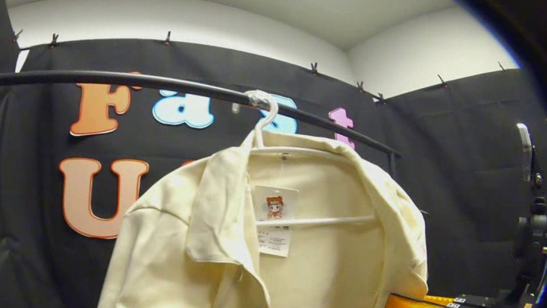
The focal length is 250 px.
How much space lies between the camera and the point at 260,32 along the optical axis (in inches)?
66.13

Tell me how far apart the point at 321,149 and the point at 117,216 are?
0.68 m

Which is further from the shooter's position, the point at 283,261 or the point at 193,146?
the point at 193,146

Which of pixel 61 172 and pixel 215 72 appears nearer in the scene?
pixel 61 172

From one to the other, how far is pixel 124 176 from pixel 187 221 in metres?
0.56

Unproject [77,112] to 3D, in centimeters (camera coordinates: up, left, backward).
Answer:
(21.6, 66.8, -65.3)

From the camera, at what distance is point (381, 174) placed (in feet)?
0.85

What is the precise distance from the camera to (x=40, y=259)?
47.4cm

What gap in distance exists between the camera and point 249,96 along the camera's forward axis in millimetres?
314

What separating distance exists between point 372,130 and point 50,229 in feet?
5.15

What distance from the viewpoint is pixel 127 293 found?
0.649ft

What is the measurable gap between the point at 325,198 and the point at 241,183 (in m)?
0.10

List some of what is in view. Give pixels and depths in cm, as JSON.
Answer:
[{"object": "black rail", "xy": [137, 82], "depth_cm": 23.1}, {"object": "cream jacket", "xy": [278, 262], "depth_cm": 25.1}]

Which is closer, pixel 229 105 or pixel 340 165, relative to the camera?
pixel 340 165

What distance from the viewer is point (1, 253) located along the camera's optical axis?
1.052 feet

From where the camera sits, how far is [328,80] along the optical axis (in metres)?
1.28

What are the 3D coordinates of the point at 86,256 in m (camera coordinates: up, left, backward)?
(-0.368, 0.599, -0.548)

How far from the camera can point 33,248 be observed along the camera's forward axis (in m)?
0.47
